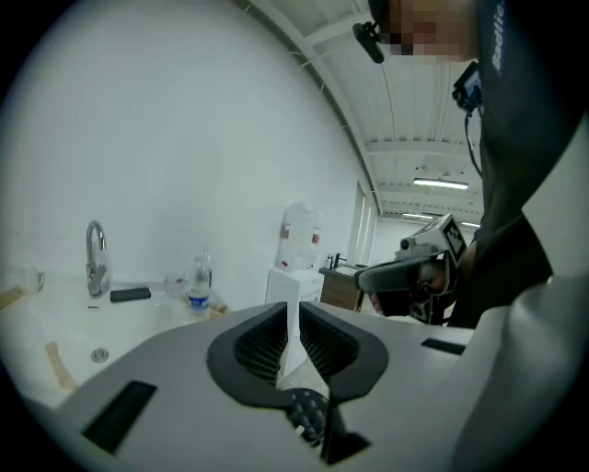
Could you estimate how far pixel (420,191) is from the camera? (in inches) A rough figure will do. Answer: 107 in
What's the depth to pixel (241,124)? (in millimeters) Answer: 612 mm
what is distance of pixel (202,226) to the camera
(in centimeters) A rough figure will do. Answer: 57 cm
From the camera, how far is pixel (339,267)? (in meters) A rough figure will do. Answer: 1.72 m
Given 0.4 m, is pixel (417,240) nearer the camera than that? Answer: yep
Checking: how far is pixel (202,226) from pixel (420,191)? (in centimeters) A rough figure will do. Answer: 431 cm
